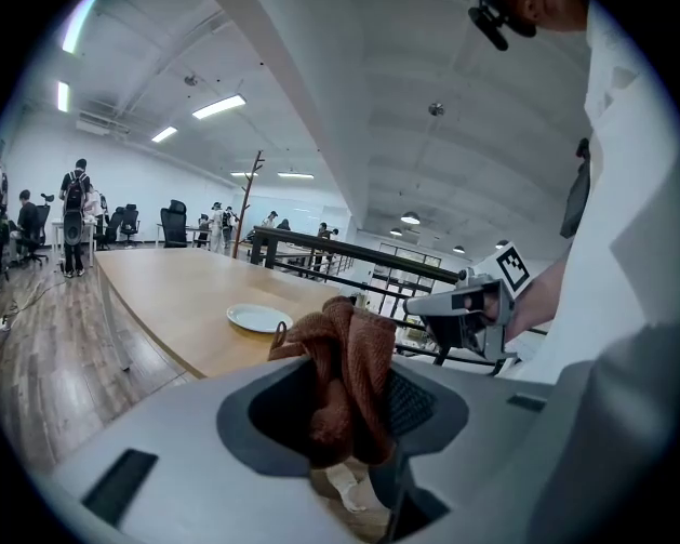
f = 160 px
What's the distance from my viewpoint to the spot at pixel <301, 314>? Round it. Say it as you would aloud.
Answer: forty-nine centimetres
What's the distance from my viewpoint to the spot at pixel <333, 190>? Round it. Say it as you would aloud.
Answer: four hundred eighty-two centimetres
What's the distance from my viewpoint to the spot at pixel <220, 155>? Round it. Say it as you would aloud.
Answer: three hundred seventy-one centimetres
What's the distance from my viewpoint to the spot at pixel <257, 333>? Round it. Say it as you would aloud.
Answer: thirty-four centimetres
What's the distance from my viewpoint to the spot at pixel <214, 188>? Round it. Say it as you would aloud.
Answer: four hundred sixty-nine centimetres
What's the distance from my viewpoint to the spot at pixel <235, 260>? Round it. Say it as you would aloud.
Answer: one hundred one centimetres
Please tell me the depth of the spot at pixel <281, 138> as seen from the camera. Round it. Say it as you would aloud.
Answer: three hundred four centimetres
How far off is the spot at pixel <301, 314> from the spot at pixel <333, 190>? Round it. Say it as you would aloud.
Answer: five hundred nine centimetres
